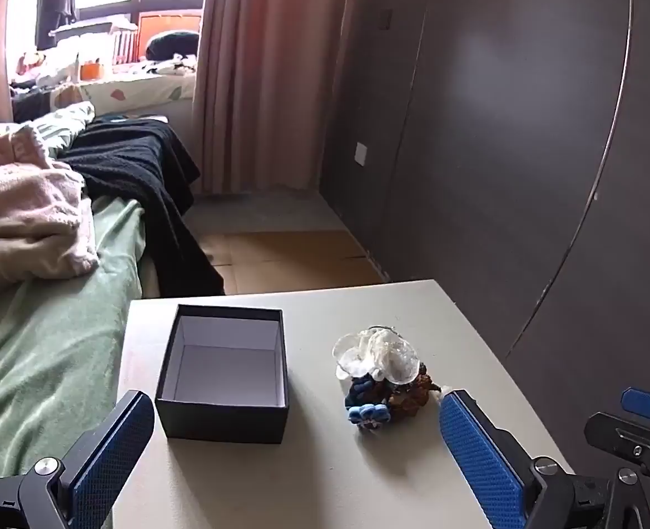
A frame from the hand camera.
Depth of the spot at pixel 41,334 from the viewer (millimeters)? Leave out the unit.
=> 293
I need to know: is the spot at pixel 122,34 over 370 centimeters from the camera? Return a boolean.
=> false
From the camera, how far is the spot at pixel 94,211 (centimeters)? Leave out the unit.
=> 54.3
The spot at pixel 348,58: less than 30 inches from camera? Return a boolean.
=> false
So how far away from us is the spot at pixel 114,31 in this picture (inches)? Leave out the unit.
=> 59.6
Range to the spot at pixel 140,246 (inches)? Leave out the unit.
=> 22.7
